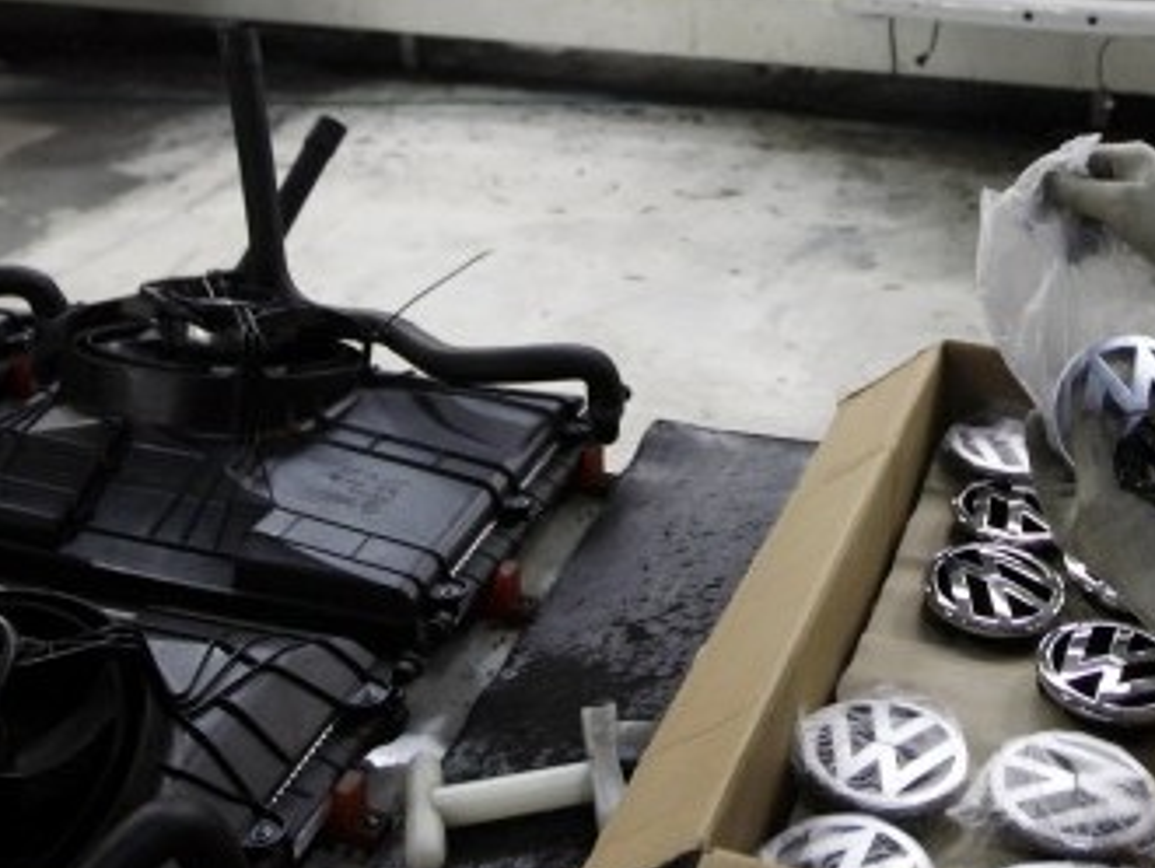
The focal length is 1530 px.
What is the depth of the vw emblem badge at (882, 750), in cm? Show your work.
Opposite edges: (792, 759), (972, 759)
Physical size ≈ 18.9 cm
Size in the image = 972 - 792 = 180 px
Depth = focal length × physical size / size in the image = 1530 × 18.9 / 180 = 160.6 cm
